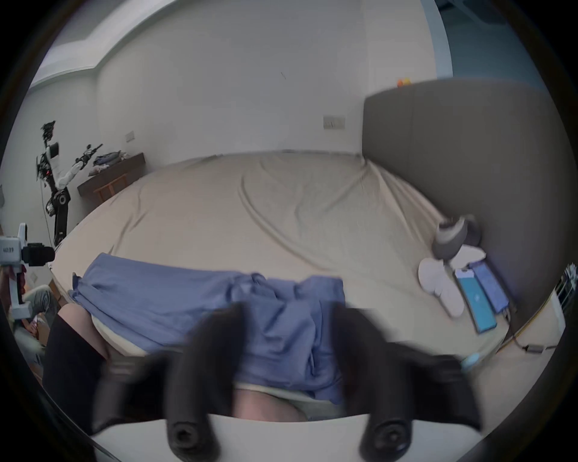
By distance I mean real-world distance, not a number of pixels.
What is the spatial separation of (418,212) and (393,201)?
3.90 inches

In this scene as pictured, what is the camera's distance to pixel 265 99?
42.34 inches

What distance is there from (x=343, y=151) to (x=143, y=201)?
56.65 inches

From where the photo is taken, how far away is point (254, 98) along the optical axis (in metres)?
1.069

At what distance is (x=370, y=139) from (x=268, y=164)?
752mm

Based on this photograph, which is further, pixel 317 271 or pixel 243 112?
pixel 243 112

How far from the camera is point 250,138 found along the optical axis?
126.7 centimetres

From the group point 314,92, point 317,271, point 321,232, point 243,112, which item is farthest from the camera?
point 243,112

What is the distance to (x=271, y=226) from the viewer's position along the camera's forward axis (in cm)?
41.7

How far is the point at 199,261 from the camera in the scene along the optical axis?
325 mm

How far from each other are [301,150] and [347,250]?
1203mm

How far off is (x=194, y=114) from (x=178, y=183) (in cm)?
84.7

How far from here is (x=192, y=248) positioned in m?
0.358

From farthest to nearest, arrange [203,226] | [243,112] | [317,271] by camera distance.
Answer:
[243,112], [203,226], [317,271]

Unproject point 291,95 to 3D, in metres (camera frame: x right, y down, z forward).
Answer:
(0.017, -1.047, 1.047)

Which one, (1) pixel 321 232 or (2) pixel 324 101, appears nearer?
(1) pixel 321 232

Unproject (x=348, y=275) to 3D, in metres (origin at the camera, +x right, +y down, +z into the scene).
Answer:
(0.106, 0.079, 0.285)

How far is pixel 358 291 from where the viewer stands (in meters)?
0.258

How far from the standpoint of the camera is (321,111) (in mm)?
1106

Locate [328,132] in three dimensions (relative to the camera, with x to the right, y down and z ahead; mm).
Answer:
(320, -793, 1206)

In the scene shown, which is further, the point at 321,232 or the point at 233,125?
the point at 233,125

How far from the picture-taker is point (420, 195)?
1.767ft

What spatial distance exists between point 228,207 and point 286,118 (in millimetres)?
1057
